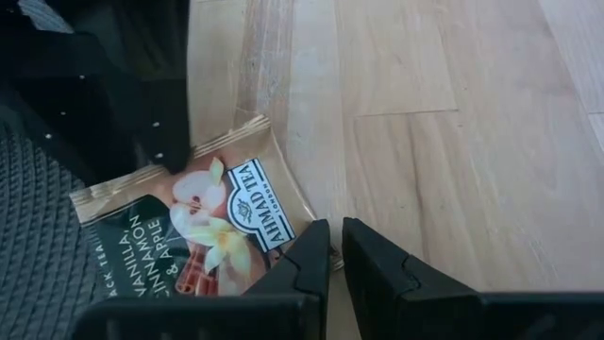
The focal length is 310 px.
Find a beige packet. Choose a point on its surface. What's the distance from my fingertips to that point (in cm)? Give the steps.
Where the fingertips would meet: pixel (333, 226), depth ~ 11.0 cm
Beige packet: pixel (192, 230), depth ~ 11.8 cm
Ahead = object depth - fingertip depth = 11.8 - 11.0 = 0.8 cm
Right of the fingertips ~ -5.4 cm
Down from the fingertips ~ 0.3 cm
Distance = sqrt(ahead**2 + right**2 + down**2) = sqrt(0.8**2 + (-5.4)**2 + 0.3**2) = 5.5 cm
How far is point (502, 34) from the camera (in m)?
0.14
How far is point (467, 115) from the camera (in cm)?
12.5
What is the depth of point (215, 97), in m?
0.14
